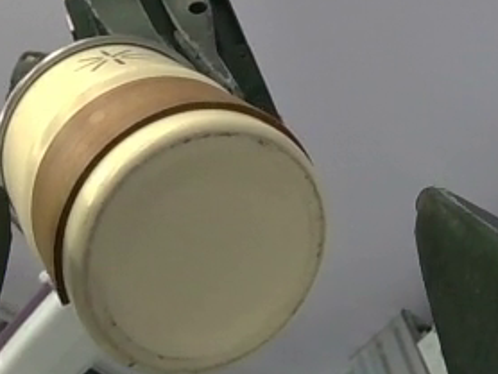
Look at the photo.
Quick one: is the short beige cup under 1.1 inches wide? True or false? False
